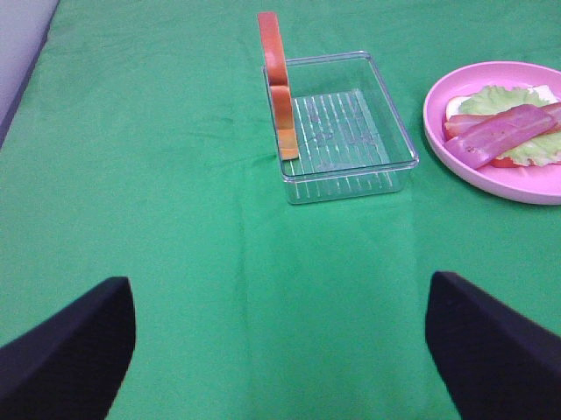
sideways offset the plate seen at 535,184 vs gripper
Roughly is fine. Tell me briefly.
About 26cm to the right, I think.
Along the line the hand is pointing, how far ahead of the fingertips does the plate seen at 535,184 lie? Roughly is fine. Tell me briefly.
31cm along the approach axis.
